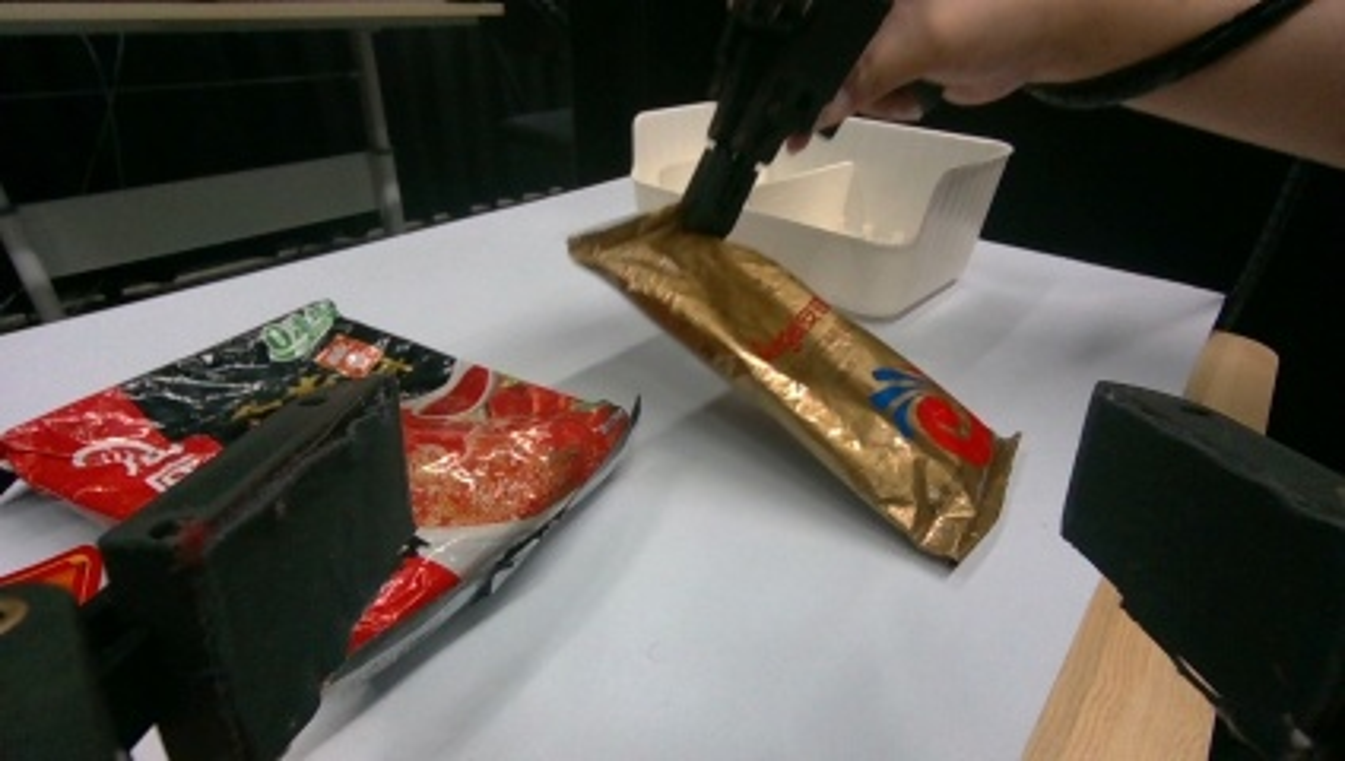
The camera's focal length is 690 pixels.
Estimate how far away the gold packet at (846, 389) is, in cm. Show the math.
Physical size ≈ 19.1 cm
Edges: (640, 217), (997, 516)
Apparent size = sqrt((997 - 640)^2 + (516 - 217)^2) = 466 px
Depth = focal length * physical size / apparent size = 690 * 19.1 / 466 = 28.3 cm
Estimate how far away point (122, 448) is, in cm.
25.0
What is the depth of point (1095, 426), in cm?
8.6
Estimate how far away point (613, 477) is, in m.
0.287
